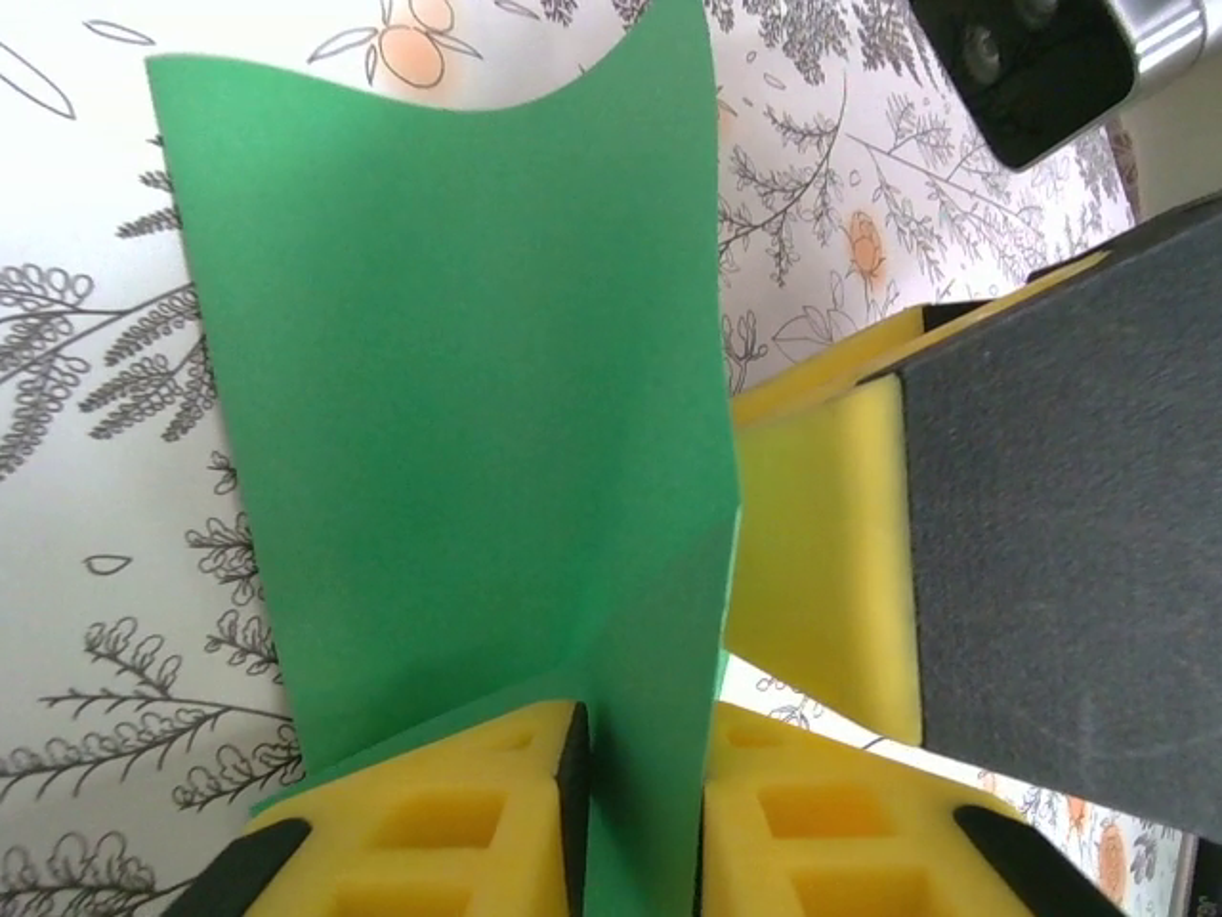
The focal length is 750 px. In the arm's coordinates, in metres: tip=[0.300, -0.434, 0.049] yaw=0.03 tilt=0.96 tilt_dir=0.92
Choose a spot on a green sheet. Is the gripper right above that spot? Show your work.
Green sheet: at (461, 304)
Spot straight below the gripper: (631, 731)
Error right in the image ≈ -0.015 m
Error up in the image ≈ 0.060 m
Image right, in the arm's axes = (cos(yaw), sin(yaw)) = (cos(0.03), sin(0.03)) = (1.000, 0.030)
Image up, in the arm's axes = (-sin(yaw), cos(yaw)) = (-0.030, 1.000)
Move = error right × image right + error up × image up = -0.015 × (1.000, 0.030) + 0.060 × (-0.030, 1.000) = (-0.017, 0.060) m
Target = tip + move = (0.300, -0.434) + (-0.017, 0.060) = (0.283, -0.374) m
Distance to move = √((-0.017)² + 0.060²) = 0.062 m
Lined up (within 0.02 m)? 0.062 ≥ 0.02, so no
